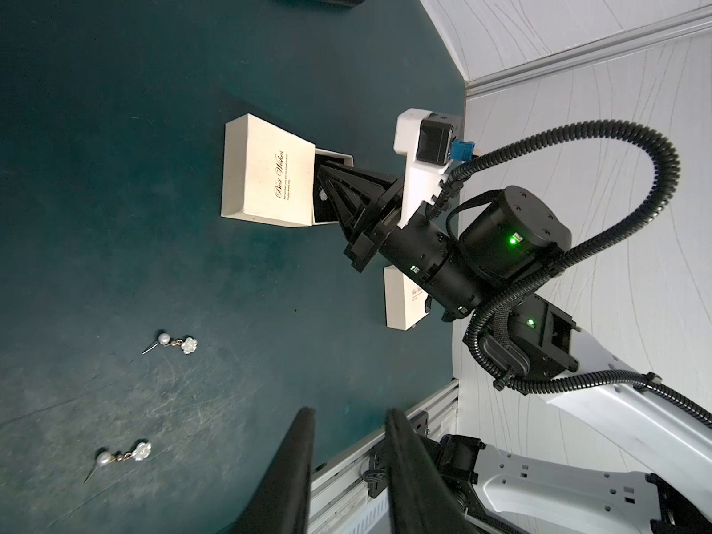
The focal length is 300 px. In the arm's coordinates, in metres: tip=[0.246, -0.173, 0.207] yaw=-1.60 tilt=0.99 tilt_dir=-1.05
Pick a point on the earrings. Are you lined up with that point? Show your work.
Earrings: at (165, 340)
Where the gripper would land if lowered vertically: (135, 330)
Error right in the picture ~ 0.019 m
Error up in the picture ~ -0.010 m
Picture right, in the arm's axes = (cos(yaw), sin(yaw)) = (cos(-1.60), sin(-1.60)) = (-0.029, -1.000)
Picture up, in the arm's axes = (-sin(yaw), cos(yaw)) = (1.000, -0.029)
Move = error right * picture right + error up * picture up = 0.019 * (-0.029, -1.000) + (-0.010) * (1.000, -0.029) = (-0.011, -0.019) m
New position = tip + move = (0.246, -0.173) + (-0.011, -0.019) = (0.235, -0.192) m
Length of the move = sqrt((-0.011)**2 + (-0.019)**2) = 0.022 m
Lined up (within 0.02 m)? 0.022 >= 0.02, so no
